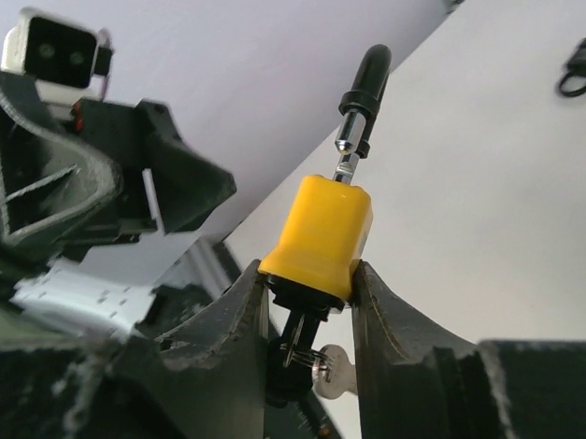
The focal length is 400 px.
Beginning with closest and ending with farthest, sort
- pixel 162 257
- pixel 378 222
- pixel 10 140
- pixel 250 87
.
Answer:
1. pixel 10 140
2. pixel 378 222
3. pixel 250 87
4. pixel 162 257

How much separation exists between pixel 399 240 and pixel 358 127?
412 millimetres

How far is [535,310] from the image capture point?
37.4 centimetres

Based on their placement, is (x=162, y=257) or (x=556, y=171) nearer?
(x=556, y=171)

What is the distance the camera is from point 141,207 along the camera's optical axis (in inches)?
10.93

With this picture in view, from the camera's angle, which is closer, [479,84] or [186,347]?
[186,347]

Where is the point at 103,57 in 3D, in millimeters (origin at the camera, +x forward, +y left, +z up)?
(290, 134, 115)

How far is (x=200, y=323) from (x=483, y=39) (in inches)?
29.30

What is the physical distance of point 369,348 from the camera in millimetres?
98

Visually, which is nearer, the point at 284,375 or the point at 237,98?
the point at 284,375

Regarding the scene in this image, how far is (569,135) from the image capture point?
46.0cm

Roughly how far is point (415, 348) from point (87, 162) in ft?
0.580

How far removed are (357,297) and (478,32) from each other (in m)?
0.727

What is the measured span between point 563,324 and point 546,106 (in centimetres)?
29.9

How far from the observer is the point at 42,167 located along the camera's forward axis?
219 mm

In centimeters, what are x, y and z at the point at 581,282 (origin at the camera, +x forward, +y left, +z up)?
(36.4, -27.3, -6.0)

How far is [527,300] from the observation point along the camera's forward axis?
15.10 inches

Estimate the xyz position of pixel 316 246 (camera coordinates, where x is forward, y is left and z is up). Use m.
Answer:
(0.118, -0.007, -0.008)

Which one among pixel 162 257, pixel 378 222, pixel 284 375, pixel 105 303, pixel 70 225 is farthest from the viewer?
pixel 162 257

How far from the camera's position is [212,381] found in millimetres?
64

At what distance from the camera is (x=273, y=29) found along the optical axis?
721mm

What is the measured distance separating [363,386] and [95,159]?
15.3 centimetres

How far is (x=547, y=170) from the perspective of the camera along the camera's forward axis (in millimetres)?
452
